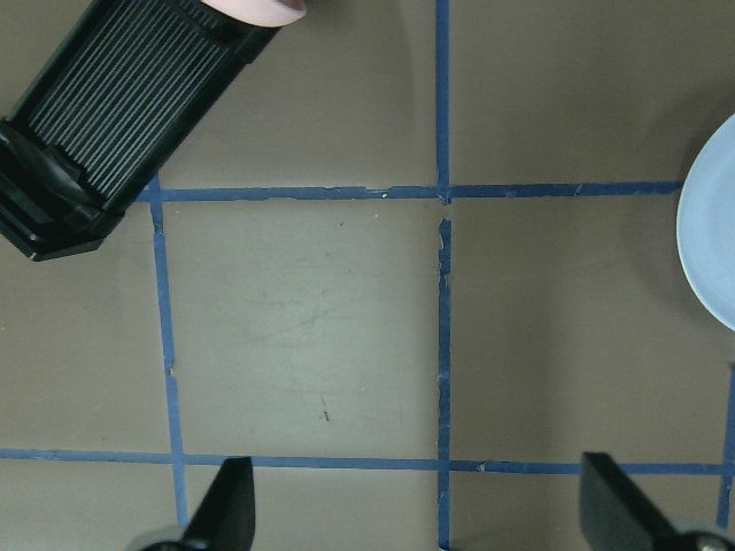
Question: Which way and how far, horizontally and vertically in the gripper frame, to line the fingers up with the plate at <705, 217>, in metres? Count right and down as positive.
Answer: [0.248, -0.075]

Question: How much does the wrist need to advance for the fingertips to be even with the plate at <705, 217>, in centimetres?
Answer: 26.7

